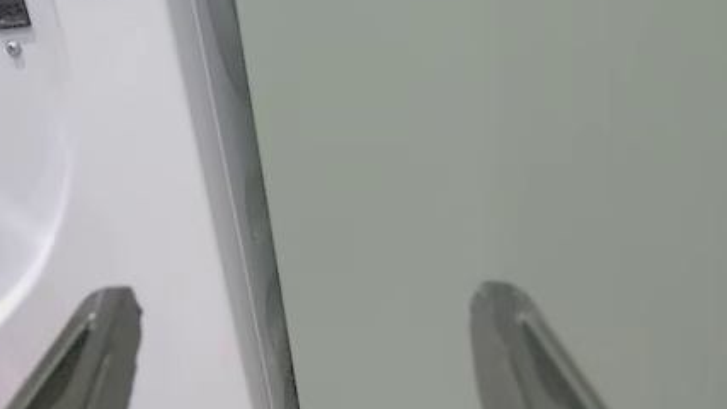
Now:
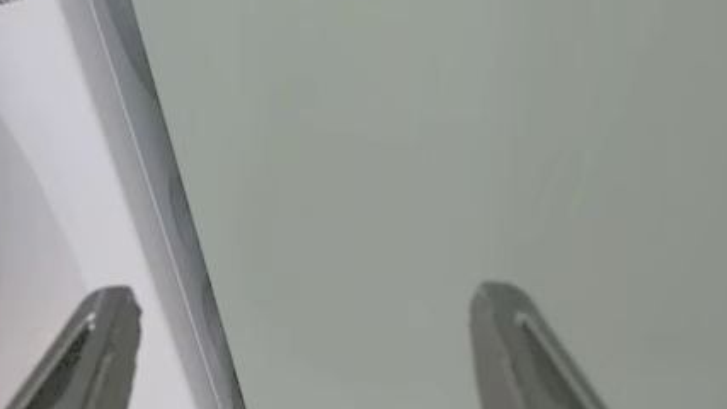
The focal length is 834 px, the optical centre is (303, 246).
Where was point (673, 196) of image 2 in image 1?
out of view
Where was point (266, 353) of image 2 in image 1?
[326, 361]
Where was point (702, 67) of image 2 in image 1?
out of view
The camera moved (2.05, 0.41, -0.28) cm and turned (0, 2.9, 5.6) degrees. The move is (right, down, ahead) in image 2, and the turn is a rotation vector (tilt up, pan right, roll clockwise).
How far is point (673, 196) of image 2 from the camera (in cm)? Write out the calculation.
Same point in image 1: out of view, so can't triangulate
Depth ≈ 54.7 cm
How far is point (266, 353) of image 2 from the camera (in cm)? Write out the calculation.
Same point in image 1: (326, 361)
Lens distortion: small
Without the rotation = (326, 361) rotated by (0, -2.9, -5.6) degrees = (295, 360)
Parallax in x = 295 - 266 = 29 px
Pixels from centre = 295 - 303 = -8 px
Depth = (focal length · move right - pixels from centre · move ahead) / parallax = (834 · 2.05 - (-8) · (-0.28)) / 29 = (1709.7 - 2.24) / 29 = 1707.46 / 29 = 58.9 cm
